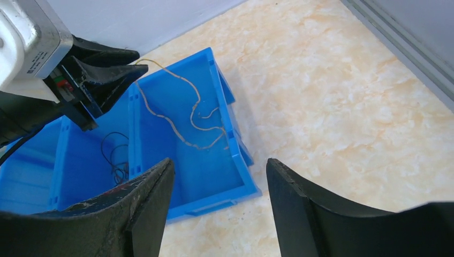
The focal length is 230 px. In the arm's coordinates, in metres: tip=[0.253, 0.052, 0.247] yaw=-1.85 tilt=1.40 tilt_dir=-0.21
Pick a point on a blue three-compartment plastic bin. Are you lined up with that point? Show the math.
Blue three-compartment plastic bin: at (55, 173)
Spot straight below the gripper: (279, 218)
Error right in the image ≈ -0.340 m
Error up in the image ≈ 0.070 m
Image right, in the arm's axes = (cos(yaw), sin(yaw)) = (cos(-1.85), sin(-1.85)) = (-0.276, -0.961)
Image up, in the arm's axes = (-sin(yaw), cos(yaw)) = (0.961, -0.276)
Move = error right × image right + error up × image up = -0.340 × (-0.276, -0.961) + 0.070 × (0.961, -0.276) = (0.161, 0.307) m
Goal = tip + move = (0.253, 0.052) + (0.161, 0.307) = (0.414, 0.359) m
Length of the move = √(0.161² + 0.307²) = 0.347 m
Lined up (within 0.02 m)? 0.347 ≥ 0.02, so no
